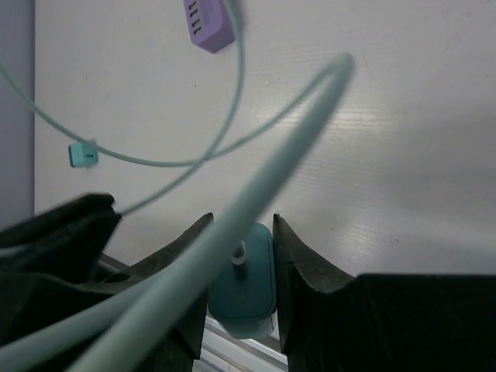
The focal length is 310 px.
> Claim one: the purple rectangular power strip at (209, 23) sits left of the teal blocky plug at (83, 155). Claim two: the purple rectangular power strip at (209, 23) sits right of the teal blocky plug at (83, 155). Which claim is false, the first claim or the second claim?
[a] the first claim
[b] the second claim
a
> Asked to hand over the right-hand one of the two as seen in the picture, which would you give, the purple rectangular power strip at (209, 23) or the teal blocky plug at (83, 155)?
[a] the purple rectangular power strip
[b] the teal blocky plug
a
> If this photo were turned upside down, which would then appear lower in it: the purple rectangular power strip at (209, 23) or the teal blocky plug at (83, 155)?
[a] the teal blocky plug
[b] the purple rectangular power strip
b
